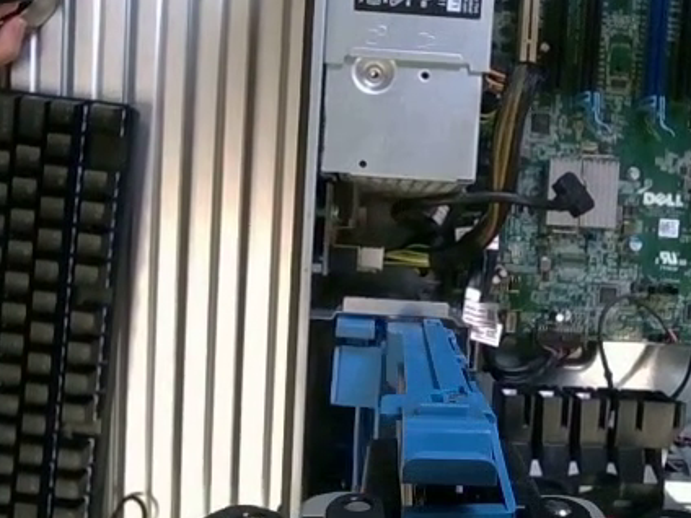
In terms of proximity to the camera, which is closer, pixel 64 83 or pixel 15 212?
pixel 15 212

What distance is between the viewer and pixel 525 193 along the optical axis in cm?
40.4

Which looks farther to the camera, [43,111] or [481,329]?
[43,111]

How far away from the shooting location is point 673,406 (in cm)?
33.0

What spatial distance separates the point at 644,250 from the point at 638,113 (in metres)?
0.088

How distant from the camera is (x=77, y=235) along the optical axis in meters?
0.406

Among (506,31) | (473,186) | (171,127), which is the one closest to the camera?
(473,186)

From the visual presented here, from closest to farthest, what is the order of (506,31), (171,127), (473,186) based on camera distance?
(473,186), (506,31), (171,127)

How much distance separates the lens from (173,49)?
43.3 centimetres

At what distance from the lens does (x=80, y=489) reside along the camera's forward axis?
1.353 ft

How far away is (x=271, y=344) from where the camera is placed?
0.438m

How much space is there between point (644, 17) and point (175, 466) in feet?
1.408

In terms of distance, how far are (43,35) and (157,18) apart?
7.5 centimetres

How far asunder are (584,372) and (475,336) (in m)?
0.110

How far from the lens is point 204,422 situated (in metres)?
0.443

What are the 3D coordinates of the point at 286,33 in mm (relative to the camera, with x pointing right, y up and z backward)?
(-38, 148, -429)

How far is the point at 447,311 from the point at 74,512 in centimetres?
28.9

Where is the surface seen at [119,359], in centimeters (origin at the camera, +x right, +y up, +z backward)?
(-15.3, -6.9, -44.6)

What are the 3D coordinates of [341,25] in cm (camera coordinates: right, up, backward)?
(-0.1, 9.2, -25.7)

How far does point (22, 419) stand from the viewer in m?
0.410

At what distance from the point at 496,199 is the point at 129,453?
1.005ft

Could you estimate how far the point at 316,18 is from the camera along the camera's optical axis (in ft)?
0.837

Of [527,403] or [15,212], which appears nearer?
[527,403]
